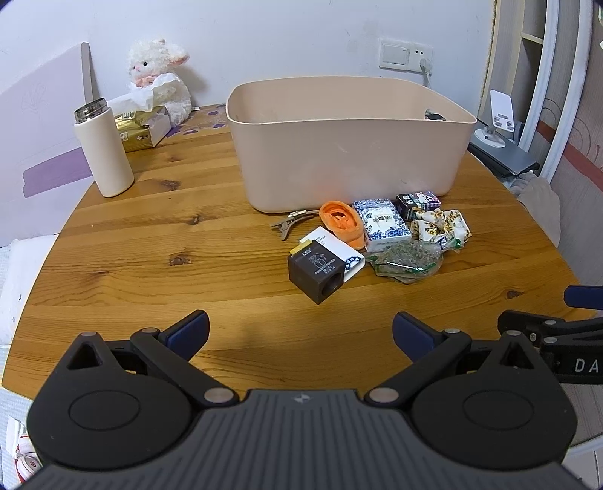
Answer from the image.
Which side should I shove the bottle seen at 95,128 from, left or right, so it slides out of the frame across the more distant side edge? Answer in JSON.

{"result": "left"}

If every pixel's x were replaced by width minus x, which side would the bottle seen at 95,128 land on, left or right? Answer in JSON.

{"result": "right"}

